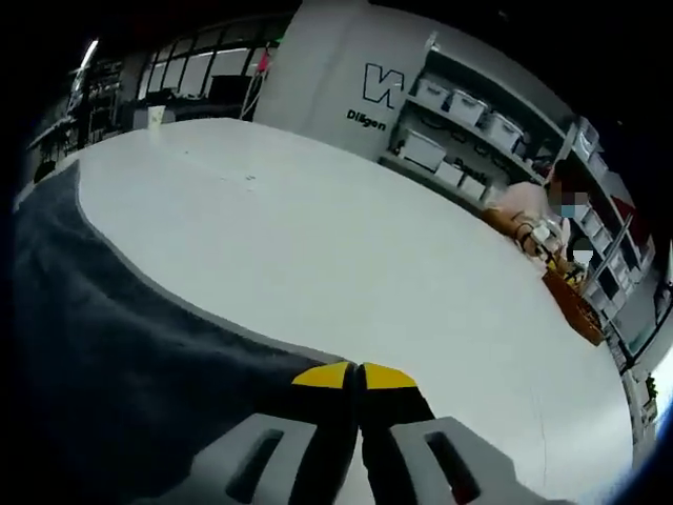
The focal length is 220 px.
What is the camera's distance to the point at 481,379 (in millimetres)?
167

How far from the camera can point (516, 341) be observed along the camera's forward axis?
0.773 feet

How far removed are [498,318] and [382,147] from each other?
180.4 cm

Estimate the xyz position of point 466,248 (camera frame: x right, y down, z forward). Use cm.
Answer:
(25.3, -2.8, 42.9)

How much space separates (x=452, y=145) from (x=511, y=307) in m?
2.322

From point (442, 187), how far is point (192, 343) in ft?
8.081

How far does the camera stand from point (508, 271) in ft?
1.458

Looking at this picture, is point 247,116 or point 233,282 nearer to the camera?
point 233,282

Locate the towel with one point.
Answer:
(116, 347)

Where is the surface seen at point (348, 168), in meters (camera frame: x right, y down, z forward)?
(0.001, -0.258, 0.580)

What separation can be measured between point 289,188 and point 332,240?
0.476 feet

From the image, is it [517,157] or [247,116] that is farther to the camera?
[247,116]

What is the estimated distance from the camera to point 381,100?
194.4cm

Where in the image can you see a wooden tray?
(573, 300)

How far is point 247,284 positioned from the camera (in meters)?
0.168

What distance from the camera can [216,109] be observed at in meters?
1.711

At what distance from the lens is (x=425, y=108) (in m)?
1.862

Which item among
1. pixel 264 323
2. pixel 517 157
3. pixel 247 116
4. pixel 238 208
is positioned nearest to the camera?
pixel 264 323

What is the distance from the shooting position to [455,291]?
0.903 ft

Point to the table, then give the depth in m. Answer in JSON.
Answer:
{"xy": [347, 274], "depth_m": 0.225}
